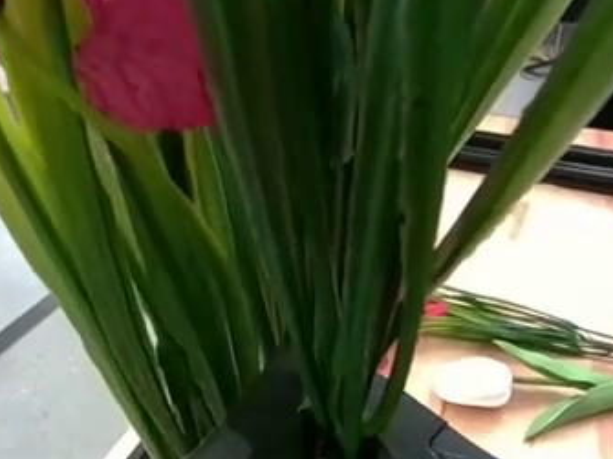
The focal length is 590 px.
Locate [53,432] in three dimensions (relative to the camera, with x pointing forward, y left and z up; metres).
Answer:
(1.321, 0.595, -0.478)

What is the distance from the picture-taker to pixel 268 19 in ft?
0.206

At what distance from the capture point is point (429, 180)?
67 millimetres

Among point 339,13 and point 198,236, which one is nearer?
point 339,13

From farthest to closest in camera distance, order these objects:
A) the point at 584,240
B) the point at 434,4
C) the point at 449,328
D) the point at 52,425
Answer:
the point at 52,425 → the point at 584,240 → the point at 449,328 → the point at 434,4

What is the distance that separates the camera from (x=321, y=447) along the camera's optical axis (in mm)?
81

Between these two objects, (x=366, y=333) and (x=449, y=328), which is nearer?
(x=366, y=333)

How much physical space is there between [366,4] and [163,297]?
0.172ft

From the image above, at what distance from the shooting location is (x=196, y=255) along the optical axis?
0.296 feet

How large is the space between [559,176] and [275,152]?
62.9cm

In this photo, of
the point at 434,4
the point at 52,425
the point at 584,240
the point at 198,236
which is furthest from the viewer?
the point at 52,425

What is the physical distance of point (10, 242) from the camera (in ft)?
6.703

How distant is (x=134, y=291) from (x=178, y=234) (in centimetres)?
1.3

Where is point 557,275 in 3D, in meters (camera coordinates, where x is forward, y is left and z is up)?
(0.500, -0.204, -0.038)

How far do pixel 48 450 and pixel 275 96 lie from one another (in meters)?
1.439

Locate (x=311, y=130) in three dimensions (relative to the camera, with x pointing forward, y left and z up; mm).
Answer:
(69, 0, 11)

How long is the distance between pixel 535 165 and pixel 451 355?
0.355m

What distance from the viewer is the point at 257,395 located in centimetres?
8.2

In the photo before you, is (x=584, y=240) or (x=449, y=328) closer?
(x=449, y=328)

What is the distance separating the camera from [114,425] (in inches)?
52.92

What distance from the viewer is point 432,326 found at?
41.4 cm

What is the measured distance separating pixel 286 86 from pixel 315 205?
0.014 meters

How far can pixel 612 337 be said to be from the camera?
41.5cm
